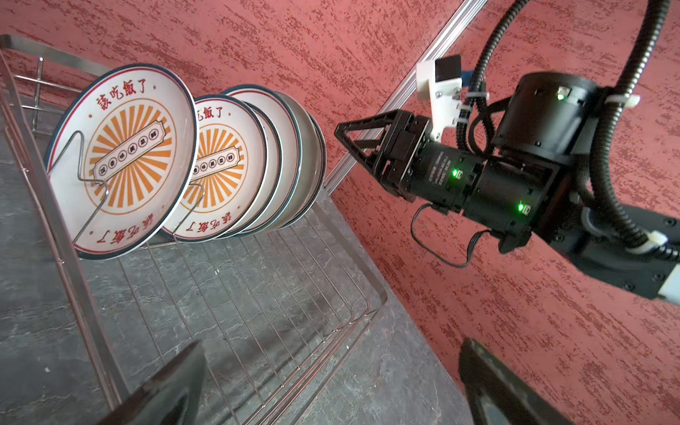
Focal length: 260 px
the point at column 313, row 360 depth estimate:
35.9 centimetres
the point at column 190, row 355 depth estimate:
8.5 centimetres
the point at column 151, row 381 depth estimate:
7.3 centimetres
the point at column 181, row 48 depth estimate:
40.5 centimetres
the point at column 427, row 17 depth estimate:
64.6 centimetres
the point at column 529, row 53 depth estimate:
61.6 centimetres
